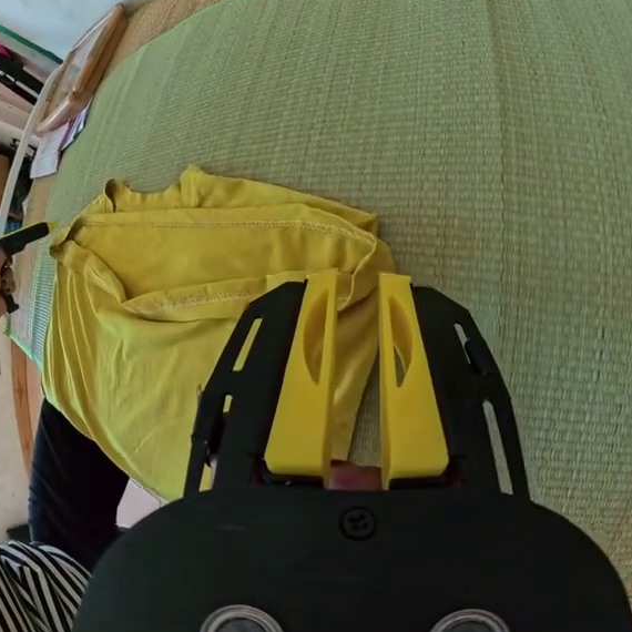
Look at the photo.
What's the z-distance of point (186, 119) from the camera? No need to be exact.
Approx. 39 cm.
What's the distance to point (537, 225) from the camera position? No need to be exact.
Approx. 19 cm.
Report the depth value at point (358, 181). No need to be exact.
Approx. 26 cm.
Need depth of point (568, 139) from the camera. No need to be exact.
Approx. 17 cm.
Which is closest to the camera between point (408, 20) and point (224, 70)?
Point (408, 20).
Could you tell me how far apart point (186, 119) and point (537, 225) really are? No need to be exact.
Approx. 47 cm.
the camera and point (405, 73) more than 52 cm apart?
No.
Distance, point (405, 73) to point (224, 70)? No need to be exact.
Approx. 28 cm.
